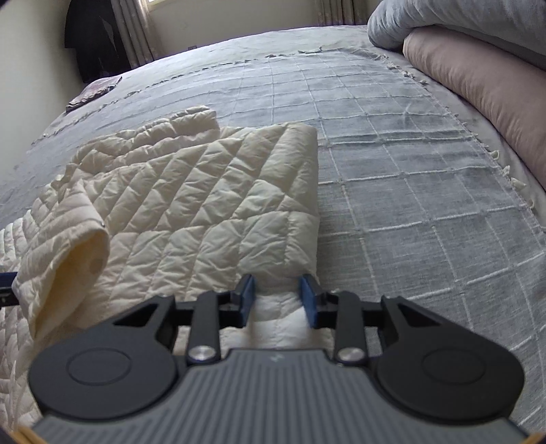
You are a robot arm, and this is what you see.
So which is further, the spot at pixel (95, 317) or the spot at pixel (328, 74)?
The spot at pixel (328, 74)

Give me the difference in range between the spot at pixel (287, 97) and the spot at pixel (107, 306), the first being farther. [m] No need to be exact.
~0.27 meters

Of the spot at pixel (241, 226) and the spot at pixel (221, 153), which is a longer way from the camera?
The spot at pixel (221, 153)

How far is the spot at pixel (328, 74) away from the spot at pixel (107, 306)? [m] No need to be exact.
~0.56 meters

How far does the spot at pixel (333, 267) lie from the point of view of this shot? [m] No need to be exact.
~0.19 meters

I'd like to know the distance between the spot at pixel (221, 153) and the spot at pixel (95, 317). [m] No need to be exact.
~0.17 meters

